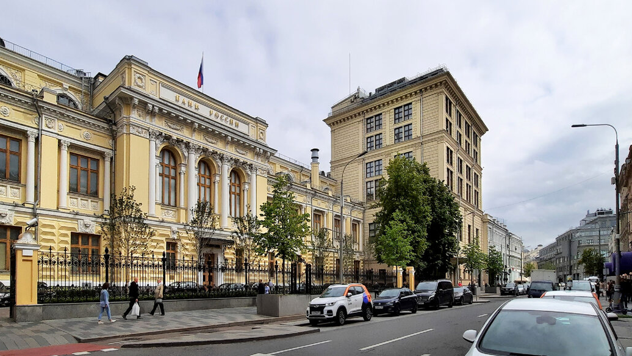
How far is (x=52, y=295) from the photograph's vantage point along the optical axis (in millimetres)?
20077

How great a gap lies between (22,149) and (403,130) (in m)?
43.2

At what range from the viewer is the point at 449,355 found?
11.4m

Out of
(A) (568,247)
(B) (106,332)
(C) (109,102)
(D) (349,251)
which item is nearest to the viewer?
(B) (106,332)

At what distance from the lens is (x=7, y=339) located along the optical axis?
14249mm

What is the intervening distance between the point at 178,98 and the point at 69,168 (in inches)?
352

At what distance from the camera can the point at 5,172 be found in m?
28.8

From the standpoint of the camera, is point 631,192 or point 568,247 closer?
point 568,247

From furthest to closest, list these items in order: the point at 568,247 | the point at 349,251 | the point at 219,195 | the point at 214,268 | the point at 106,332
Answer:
the point at 349,251 > the point at 219,195 > the point at 214,268 > the point at 568,247 > the point at 106,332

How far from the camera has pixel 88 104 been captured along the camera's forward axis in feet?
125

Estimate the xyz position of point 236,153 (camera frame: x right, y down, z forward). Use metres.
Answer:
(-6.47, -2.00, 40.85)

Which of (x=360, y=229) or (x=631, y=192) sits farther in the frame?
(x=360, y=229)

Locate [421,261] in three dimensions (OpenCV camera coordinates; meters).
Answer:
(9.30, 7.33, 44.04)

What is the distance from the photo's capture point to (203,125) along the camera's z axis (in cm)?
3705

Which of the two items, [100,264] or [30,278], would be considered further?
[100,264]

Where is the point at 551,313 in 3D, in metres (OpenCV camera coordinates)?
(2.86, 1.64, 6.08)

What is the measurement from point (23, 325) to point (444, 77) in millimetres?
49953

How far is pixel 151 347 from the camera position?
44.6 feet

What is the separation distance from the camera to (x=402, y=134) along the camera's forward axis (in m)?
62.1

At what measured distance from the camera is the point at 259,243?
2663cm

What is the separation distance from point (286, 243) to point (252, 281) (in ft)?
22.0

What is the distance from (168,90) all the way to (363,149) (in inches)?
1375

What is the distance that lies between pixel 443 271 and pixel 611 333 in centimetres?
4311
